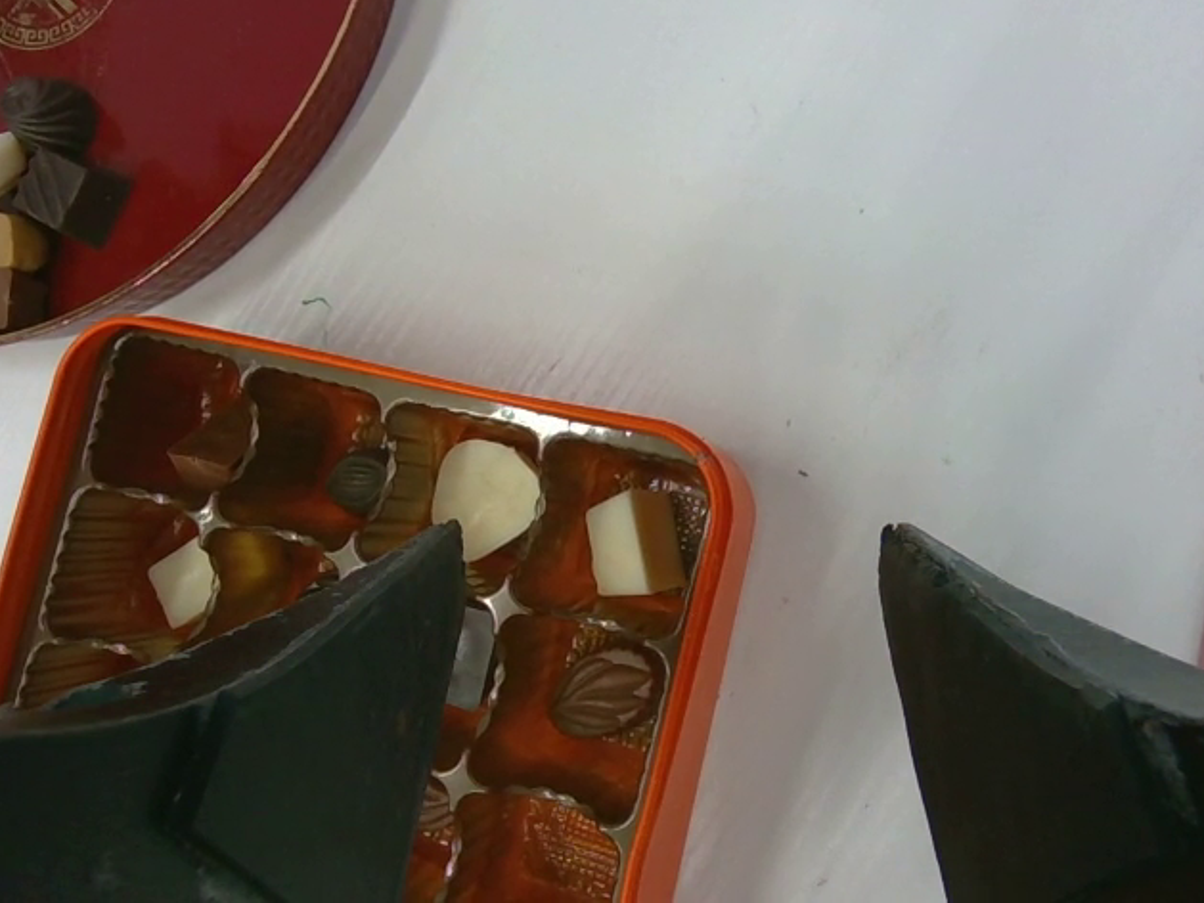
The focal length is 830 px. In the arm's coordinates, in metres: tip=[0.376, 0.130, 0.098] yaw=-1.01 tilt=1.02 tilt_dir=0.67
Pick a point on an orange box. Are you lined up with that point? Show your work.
Orange box: pixel (649, 835)
Spot straight below the gripper: (700, 542)
Offset right in the image ≈ -0.013 m
Offset up in the image ≈ -0.067 m
Image right, in the arm's axes = (cos(yaw), sin(yaw)) = (cos(-1.01), sin(-1.01)) = (0.532, -0.847)
Image up, in the arm's axes = (-sin(yaw), cos(yaw)) = (0.847, 0.532)
Move = offset right × image right + offset up × image up = -0.013 × (0.532, -0.847) + (-0.067) × (0.847, 0.532) = (-0.064, -0.025) m
Goal = tip + move = (0.376, 0.130) + (-0.064, -0.025) = (0.312, 0.105) m
Distance to move = √((-0.064)² + (-0.025)²) = 0.069 m
Lined up (within 0.02 m)? 0.069 ≥ 0.02, so no
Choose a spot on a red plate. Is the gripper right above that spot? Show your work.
Red plate: pixel (222, 69)
Spot straight below the gripper: (700, 542)
Offset right in the image ≈ -0.171 m
Offset up in the image ≈ 0.160 m
Image right, in the arm's axes = (cos(yaw), sin(yaw)) = (cos(-1.01), sin(-1.01)) = (0.532, -0.847)
Image up, in the arm's axes = (-sin(yaw), cos(yaw)) = (0.847, 0.532)
Move = offset right × image right + offset up × image up = -0.171 × (0.532, -0.847) + 0.160 × (0.847, 0.532) = (0.045, 0.230) m
Goal = tip + move = (0.376, 0.130) + (0.045, 0.230) = (0.421, 0.360) m
Distance to move = √(0.045² + 0.230²) = 0.234 m
Lined up (within 0.02 m)? 0.234 ≥ 0.02, so no
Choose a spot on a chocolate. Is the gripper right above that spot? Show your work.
Chocolate: pixel (69, 194)
Spot straight below the gripper: (700, 542)
Offset right in the image ≈ -0.214 m
Offset up in the image ≈ 0.113 m
Image right, in the arm's axes = (cos(yaw), sin(yaw)) = (cos(-1.01), sin(-1.01)) = (0.532, -0.847)
Image up, in the arm's axes = (-sin(yaw), cos(yaw)) = (0.847, 0.532)
Move = offset right × image right + offset up × image up = -0.214 × (0.532, -0.847) + 0.113 × (0.847, 0.532) = (-0.018, 0.241) m
Goal = tip + move = (0.376, 0.130) + (-0.018, 0.241) = (0.358, 0.371) m
Distance to move = √((-0.018)² + 0.241²) = 0.242 m
Lined up (within 0.02 m)? 0.242 ≥ 0.02, so no
